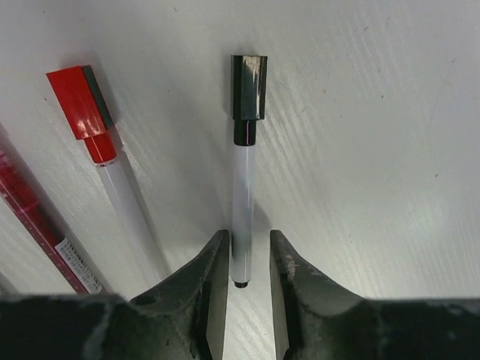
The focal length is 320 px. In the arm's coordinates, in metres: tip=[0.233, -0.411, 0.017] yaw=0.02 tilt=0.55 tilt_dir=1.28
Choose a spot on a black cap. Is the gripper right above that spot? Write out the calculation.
Black cap: pixel (249, 68)
Going straight down, the gripper lands at: (248, 236)
Gap right in the image ≈ -0.001 m
Gap up in the image ≈ 0.073 m
Image right, in the arm's axes = (cos(yaw), sin(yaw)) = (cos(0.02), sin(0.02)) = (1.000, 0.020)
Image up, in the arm's axes = (-sin(yaw), cos(yaw)) = (-0.020, 1.000)
Move = gap right × image right + gap up × image up = -0.001 × (1.000, 0.020) + 0.073 × (-0.020, 1.000) = (-0.002, 0.073) m
New position = tip + move = (0.233, -0.411) + (-0.002, 0.073) = (0.231, -0.338) m
Distance to move = √((-0.002)² + 0.073²) = 0.073 m
Lined up (within 0.02 m)? 0.073 ≥ 0.02, so no
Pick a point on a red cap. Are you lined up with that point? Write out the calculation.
Red cap: pixel (74, 85)
Going straight down, the gripper lands at: (248, 236)
Gap right in the image ≈ -0.059 m
Gap up in the image ≈ 0.068 m
Image right, in the arm's axes = (cos(yaw), sin(yaw)) = (cos(0.02), sin(0.02)) = (1.000, 0.020)
Image up, in the arm's axes = (-sin(yaw), cos(yaw)) = (-0.020, 1.000)
Move = gap right × image right + gap up × image up = -0.059 × (1.000, 0.020) + 0.068 × (-0.020, 1.000) = (-0.060, 0.067) m
New position = tip + move = (0.233, -0.411) + (-0.060, 0.067) = (0.173, -0.344) m
Distance to move = √((-0.060)² + 0.067²) = 0.090 m
Lined up (within 0.02 m)? 0.090 ≥ 0.02, so no
